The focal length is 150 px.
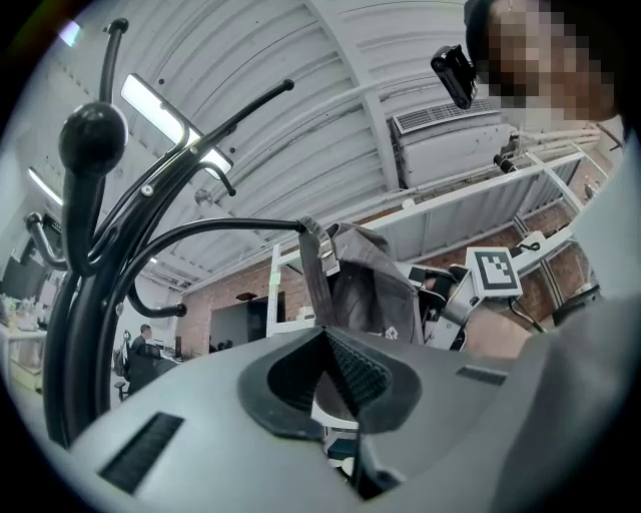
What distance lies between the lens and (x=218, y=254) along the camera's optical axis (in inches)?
97.46

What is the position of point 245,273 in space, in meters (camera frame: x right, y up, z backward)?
(-1.167, -0.284, -2.186)

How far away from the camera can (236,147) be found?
3.745 ft

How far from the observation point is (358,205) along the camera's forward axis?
1.56m

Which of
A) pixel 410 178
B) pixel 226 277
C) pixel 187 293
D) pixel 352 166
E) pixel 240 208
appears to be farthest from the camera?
pixel 187 293

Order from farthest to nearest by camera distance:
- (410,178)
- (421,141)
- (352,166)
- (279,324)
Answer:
1. (352,166)
2. (410,178)
3. (421,141)
4. (279,324)

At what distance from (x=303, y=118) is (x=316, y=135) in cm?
19.7

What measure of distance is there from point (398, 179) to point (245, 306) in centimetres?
193.7

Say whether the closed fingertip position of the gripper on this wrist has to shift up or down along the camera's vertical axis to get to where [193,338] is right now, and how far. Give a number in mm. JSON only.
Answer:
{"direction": "down", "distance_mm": 1528}

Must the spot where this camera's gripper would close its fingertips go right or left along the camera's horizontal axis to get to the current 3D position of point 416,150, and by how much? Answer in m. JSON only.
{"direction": "right", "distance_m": 0.801}

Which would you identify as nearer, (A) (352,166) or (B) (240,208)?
(A) (352,166)

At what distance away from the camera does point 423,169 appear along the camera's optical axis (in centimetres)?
115.6

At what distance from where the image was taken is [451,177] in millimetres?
1123

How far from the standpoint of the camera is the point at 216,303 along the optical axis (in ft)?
7.28

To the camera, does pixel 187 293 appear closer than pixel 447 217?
No

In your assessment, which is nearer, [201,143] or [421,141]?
[201,143]

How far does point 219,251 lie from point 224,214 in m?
1.00

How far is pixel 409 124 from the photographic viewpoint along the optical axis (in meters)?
0.87

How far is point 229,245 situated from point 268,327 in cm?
206.7

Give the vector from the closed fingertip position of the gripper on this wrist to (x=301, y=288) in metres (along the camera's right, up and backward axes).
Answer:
(-0.215, -0.302, -1.465)

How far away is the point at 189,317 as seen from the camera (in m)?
2.53

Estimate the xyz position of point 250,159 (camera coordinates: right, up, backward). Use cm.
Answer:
(-69.8, 94.3, -127.6)

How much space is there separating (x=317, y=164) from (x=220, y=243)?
1.98 meters

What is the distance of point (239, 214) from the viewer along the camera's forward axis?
1847 mm

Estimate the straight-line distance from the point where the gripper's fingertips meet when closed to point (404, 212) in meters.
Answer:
0.76

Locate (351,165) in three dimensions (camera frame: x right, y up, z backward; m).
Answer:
(0.313, 0.941, -1.448)

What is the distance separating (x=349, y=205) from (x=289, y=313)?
4.817ft
